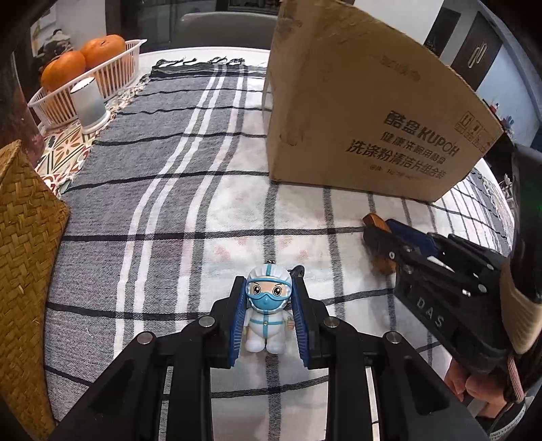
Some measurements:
distance from camera to the point at x=372, y=211 (meters)?
0.189 meters
what is distance of the point at x=263, y=260 to the camera
Report lengths in meters.
0.148 meters
Q: distance between the point at x=393, y=93 and the point at x=344, y=255 (meters)?
0.129 meters
